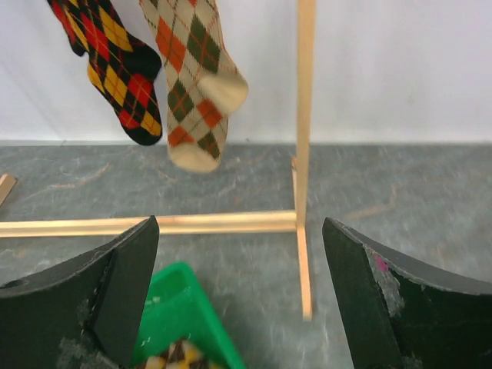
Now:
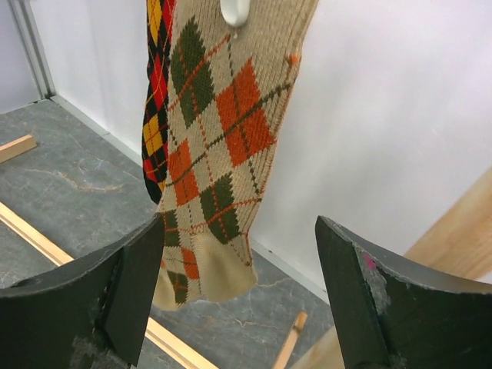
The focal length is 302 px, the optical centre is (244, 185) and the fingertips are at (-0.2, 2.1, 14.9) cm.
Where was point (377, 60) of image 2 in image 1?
out of view
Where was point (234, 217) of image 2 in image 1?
[212, 41]
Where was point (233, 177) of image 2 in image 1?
[197, 13]
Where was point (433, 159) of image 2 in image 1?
out of view
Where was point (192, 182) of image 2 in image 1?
[178, 43]
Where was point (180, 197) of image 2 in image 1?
[176, 64]
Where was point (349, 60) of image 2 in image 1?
out of view
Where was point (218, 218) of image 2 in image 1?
[204, 52]
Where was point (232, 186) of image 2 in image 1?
[200, 20]
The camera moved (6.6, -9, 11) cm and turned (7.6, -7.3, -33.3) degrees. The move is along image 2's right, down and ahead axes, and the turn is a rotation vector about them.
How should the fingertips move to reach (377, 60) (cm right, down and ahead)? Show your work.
In image 1: out of view, so can't triangulate
Depth ≈ 28.8 cm
Right of the camera ≈ 12.8 cm
Down from the camera ≈ -12.1 cm
Offset = (right, down, depth) - fingertips = (12.8, -12.1, 28.8) - (-0.2, 2.1, 14.9) = (13.0, -14.2, 13.9) cm
If I closed now, would that point be between the fingertips? no
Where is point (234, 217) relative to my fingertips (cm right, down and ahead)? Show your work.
In image 1: (212, 41)
Lens distortion: small
With the camera's turn undone = (212, 41) rotated by (-7.6, 7.3, 33.3) degrees = (319, 101)
Parallax in y = 101 - 217 = -116 px
Pixels from centre = 101 - 185 = -84 px
Depth = (focal length · move down - pixels from centre · move ahead) / parallax = (302 · (-9) - (-84) · 11) / (-116) = (-2718 - (-924)) / (-116) = -1794 / (-116) = 15.5 cm
Right of the camera = (x - centre x) · depth / focal length = (234 - 244) · 15.5 / 302 = -0.5 cm
Down from the camera = (y - centre y) · depth / focal length = (217 - 185) · 15.5 / 302 = 1.6 cm
Offset = (right, down, depth) - fingertips = (-0.5, 1.6, 15.5) - (-0.2, 2.1, 14.9) = (-0.3, -0.5, 0.6) cm
If I closed now, would that point be between the fingertips? maybe
